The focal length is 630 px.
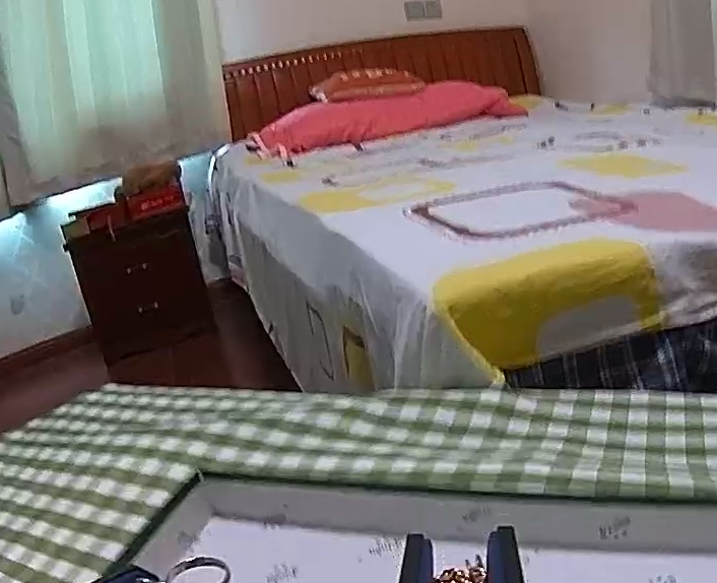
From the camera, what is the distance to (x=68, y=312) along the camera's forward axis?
7.932 feet

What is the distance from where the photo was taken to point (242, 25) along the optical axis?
239.5 centimetres

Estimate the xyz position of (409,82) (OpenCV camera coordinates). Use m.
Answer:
(0.166, -0.773, 2.204)

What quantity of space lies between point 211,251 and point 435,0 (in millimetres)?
1470

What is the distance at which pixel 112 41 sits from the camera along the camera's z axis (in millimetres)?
2176

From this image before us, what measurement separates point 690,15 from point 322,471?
193.7cm

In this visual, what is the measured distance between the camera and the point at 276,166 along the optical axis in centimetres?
179.2

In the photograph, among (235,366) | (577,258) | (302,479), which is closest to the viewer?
(302,479)

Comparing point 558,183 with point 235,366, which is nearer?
point 558,183

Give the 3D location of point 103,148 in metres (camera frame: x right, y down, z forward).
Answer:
(-1.004, -0.583, 2.260)

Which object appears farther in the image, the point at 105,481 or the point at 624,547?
the point at 105,481

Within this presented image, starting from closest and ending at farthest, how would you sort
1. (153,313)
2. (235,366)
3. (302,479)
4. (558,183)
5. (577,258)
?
(302,479) → (577,258) → (558,183) → (235,366) → (153,313)

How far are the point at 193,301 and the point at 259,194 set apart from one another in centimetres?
93.6

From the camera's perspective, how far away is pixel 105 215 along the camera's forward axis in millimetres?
2068

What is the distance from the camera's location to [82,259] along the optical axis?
2031 millimetres

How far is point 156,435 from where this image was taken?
49.3 cm

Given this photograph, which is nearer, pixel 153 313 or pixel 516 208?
pixel 516 208

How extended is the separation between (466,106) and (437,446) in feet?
6.253

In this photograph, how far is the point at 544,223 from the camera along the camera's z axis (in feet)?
2.125

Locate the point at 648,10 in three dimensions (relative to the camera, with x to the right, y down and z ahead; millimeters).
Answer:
(994, -1078, 1941)

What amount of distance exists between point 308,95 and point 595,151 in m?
1.589

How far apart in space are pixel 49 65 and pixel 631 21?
7.144 ft

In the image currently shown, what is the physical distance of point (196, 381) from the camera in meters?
1.884
